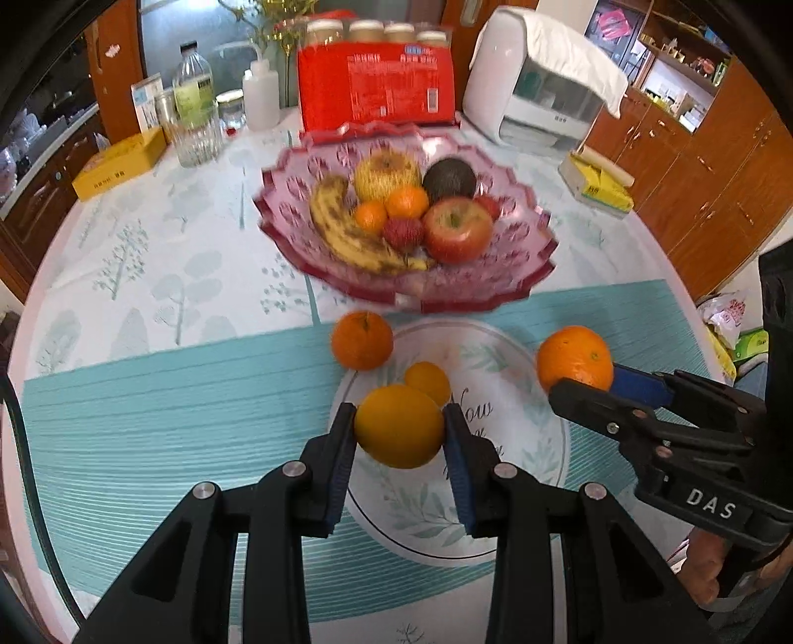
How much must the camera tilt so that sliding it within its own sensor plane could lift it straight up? 58 deg
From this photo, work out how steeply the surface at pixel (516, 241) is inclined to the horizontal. 46 deg
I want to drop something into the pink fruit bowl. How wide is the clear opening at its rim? 260 mm
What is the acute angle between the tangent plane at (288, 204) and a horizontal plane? 47 deg
